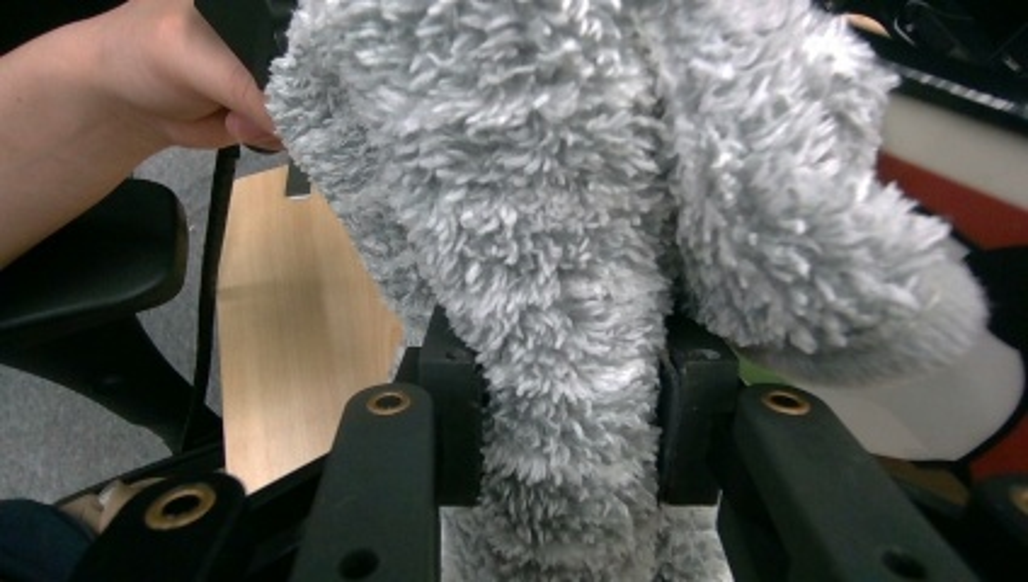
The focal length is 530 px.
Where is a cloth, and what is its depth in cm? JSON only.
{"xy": [570, 156], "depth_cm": 7.0}
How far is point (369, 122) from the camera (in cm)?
7.5
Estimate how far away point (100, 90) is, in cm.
20.5
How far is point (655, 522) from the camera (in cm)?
8.5
